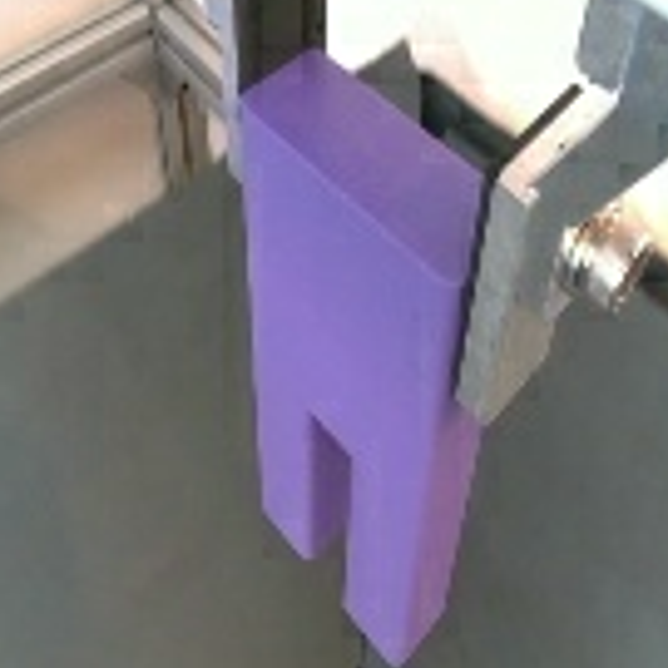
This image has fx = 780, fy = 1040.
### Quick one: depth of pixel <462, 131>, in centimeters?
40.6

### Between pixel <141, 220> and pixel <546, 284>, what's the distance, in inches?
10.1

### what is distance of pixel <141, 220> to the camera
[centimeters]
34.5

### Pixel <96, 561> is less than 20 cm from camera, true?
nope

